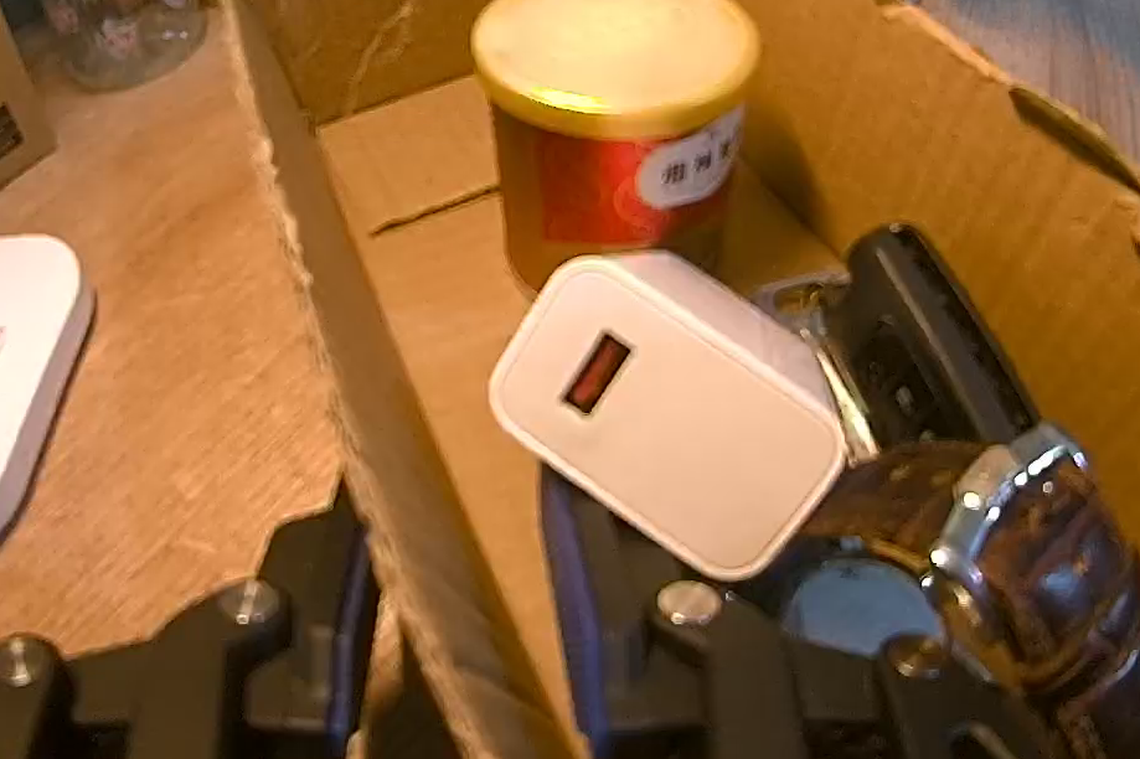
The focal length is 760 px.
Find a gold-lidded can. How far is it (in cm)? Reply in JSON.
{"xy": [618, 76], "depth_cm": 12.9}
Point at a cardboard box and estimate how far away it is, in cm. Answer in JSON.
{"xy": [1099, 323], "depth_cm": 10.1}
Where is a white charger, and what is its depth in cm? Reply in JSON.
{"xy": [665, 396], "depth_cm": 9.5}
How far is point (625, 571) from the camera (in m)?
0.087
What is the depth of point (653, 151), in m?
0.128
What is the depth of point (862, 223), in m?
0.162
